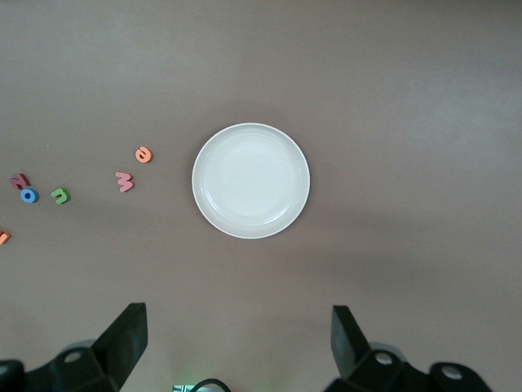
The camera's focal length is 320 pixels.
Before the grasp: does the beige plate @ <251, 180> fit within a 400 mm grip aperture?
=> yes
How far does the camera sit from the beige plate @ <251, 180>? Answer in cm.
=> about 55.1 cm
